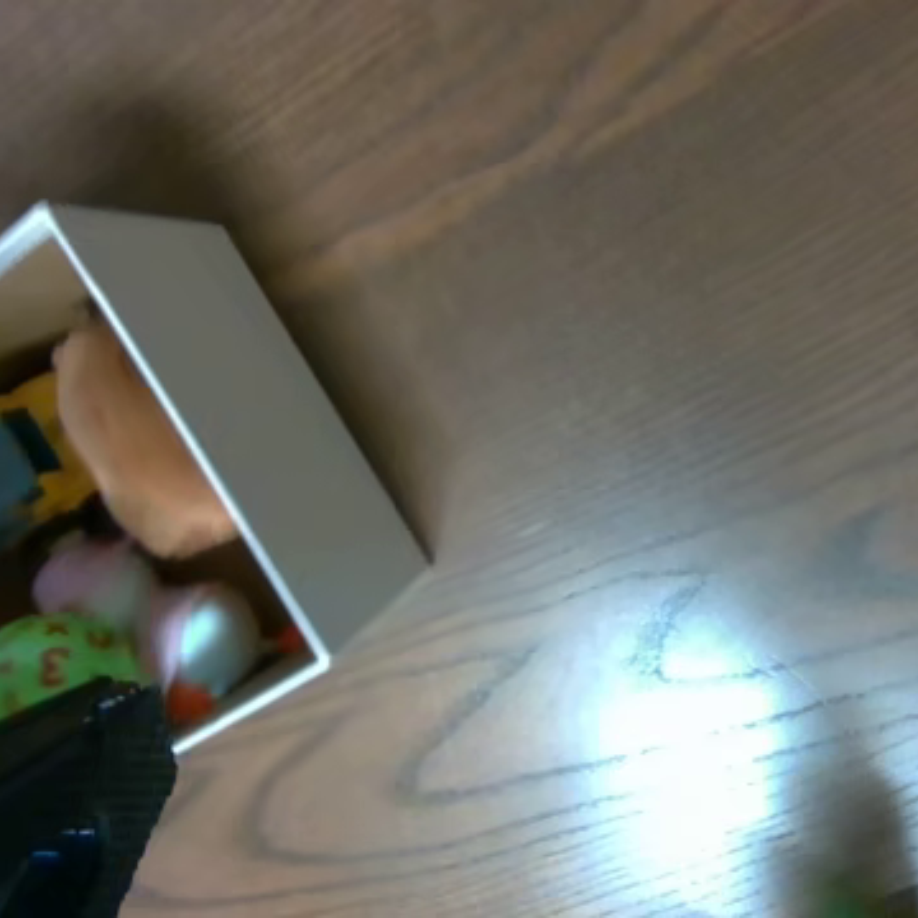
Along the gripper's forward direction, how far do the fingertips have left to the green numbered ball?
Around 201 mm forward.

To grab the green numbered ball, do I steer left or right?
The green numbered ball? left.

